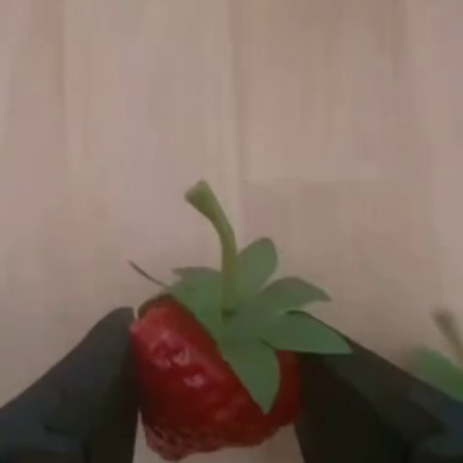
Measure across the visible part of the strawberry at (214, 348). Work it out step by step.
Actual size: about 3.3 cm
Endpoints: (157, 297), (294, 418)
Size in the image = sqrt((294 - 157)^2 + (418 - 297)^2) = 183 px
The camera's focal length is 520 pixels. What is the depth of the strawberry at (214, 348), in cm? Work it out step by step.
Distance = focal length * actual size / size in the image = 520 * 3.3 / 183 = 9.4 cm
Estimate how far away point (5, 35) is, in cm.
14.8
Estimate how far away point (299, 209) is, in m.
0.132
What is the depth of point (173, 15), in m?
0.143
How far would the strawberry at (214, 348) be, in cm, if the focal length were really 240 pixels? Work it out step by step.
Distance = focal length * actual size / size in the image = 240 * 3.3 / 183 = 4.3 cm
